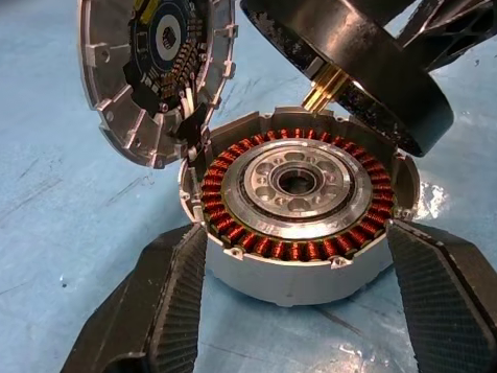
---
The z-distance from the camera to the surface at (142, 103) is 12.6 cm.
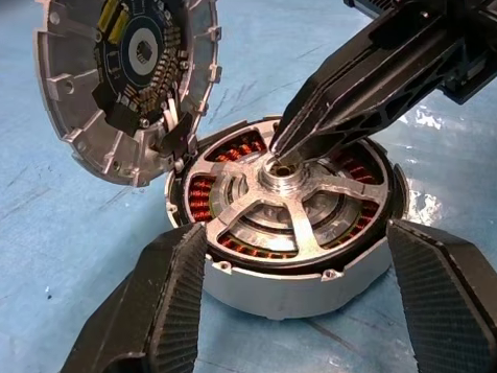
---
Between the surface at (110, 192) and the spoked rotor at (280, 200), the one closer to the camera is the spoked rotor at (280, 200).
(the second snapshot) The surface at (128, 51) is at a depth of 12.0 cm.
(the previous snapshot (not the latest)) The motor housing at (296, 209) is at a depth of 13.9 cm.
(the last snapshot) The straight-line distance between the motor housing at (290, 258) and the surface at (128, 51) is 7.6 cm.
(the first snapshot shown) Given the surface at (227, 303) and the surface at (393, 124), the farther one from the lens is the surface at (227, 303).
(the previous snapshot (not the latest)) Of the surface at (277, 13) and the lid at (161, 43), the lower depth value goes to the surface at (277, 13).
